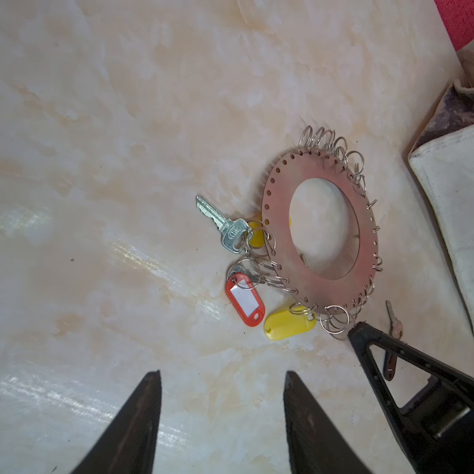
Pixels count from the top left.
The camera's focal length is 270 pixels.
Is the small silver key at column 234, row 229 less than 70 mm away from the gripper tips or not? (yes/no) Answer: no
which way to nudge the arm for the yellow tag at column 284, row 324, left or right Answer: Should be right.
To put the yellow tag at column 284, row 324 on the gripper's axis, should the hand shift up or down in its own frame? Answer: Move down.
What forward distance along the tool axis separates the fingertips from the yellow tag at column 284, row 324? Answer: Close to 114 mm.
